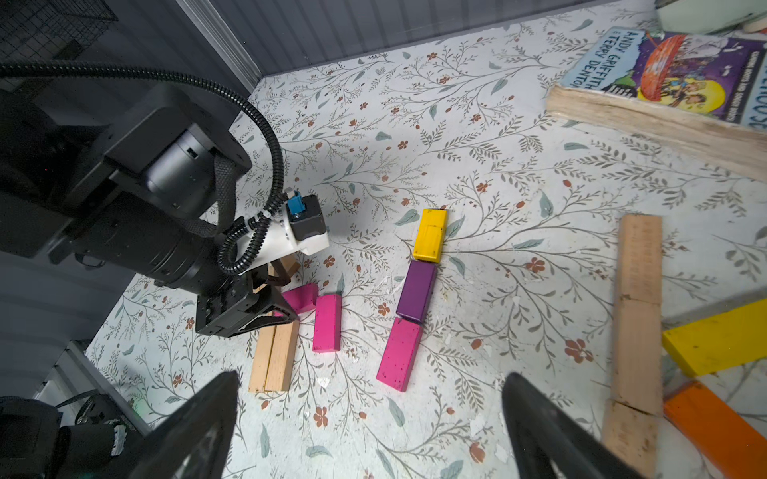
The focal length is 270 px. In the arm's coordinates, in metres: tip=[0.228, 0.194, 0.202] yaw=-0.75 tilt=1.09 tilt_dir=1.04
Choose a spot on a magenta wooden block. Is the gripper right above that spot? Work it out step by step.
Magenta wooden block: pixel (403, 341)
Where the gripper would land: (455, 410)
Error right in the image ≈ -0.040 m
Error up in the image ≈ 0.055 m
Image right, in the arm's axes = (cos(yaw), sin(yaw)) = (cos(-0.75), sin(-0.75)) = (0.732, -0.682)
Image up, in the arm's axes = (-sin(yaw), cos(yaw)) = (0.682, 0.732)
Move = error right × image right + error up × image up = -0.040 × (0.732, -0.682) + 0.055 × (0.682, 0.732) = (0.008, 0.068) m
New position = tip + move = (0.228, 0.194) + (0.008, 0.068) = (0.236, 0.262) m
Length of the move = √(0.008² + 0.068²) = 0.068 m
Lined up (within 0.02 m)? 0.068 ≥ 0.02, so no
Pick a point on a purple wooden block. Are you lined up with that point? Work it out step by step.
Purple wooden block: pixel (422, 273)
Where the gripper would land: (455, 410)
Error right in the image ≈ -0.013 m
Error up in the image ≈ 0.120 m
Image right, in the arm's axes = (cos(yaw), sin(yaw)) = (cos(-0.75), sin(-0.75)) = (0.732, -0.682)
Image up, in the arm's axes = (-sin(yaw), cos(yaw)) = (0.682, 0.732)
Move = error right × image right + error up × image up = -0.013 × (0.732, -0.682) + 0.120 × (0.682, 0.732) = (0.072, 0.097) m
New position = tip + move = (0.228, 0.194) + (0.072, 0.097) = (0.300, 0.291) m
Length of the move = √(0.072² + 0.097²) = 0.121 m
Lined up (within 0.02 m)? 0.121 ≥ 0.02, so no
